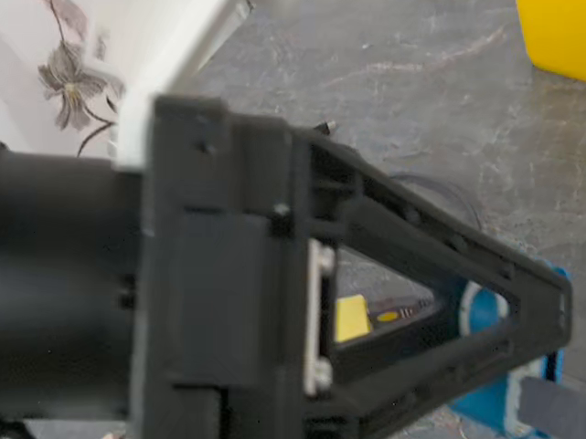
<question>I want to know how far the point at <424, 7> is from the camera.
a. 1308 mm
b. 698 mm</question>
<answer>b</answer>
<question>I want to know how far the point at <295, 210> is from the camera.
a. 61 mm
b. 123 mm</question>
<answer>b</answer>
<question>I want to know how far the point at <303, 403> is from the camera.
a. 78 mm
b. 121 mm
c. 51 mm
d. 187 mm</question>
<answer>b</answer>
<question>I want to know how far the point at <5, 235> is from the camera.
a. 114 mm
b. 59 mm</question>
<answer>a</answer>
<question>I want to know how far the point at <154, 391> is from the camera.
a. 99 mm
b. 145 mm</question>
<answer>a</answer>
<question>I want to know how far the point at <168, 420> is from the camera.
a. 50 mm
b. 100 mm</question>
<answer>b</answer>
